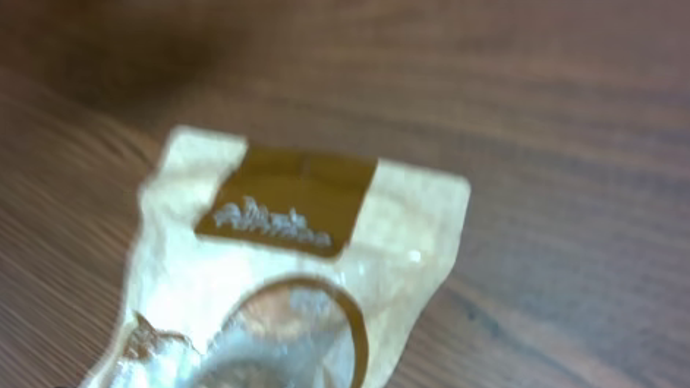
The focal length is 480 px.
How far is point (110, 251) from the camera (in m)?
0.25
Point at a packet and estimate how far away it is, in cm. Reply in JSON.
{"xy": [296, 251], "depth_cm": 20.1}
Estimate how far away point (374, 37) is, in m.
0.25
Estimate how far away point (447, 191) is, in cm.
21.7
